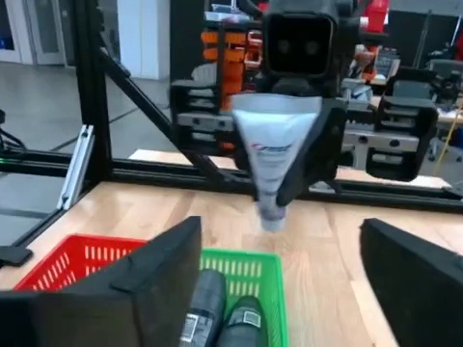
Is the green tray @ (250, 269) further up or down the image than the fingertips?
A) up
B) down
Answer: B) down
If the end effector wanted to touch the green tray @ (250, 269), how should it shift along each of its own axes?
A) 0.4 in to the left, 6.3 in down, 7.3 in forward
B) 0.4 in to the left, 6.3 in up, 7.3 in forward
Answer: A) 0.4 in to the left, 6.3 in down, 7.3 in forward
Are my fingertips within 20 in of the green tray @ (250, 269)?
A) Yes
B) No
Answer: A) Yes
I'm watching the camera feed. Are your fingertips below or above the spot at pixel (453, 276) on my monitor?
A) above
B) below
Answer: A) above
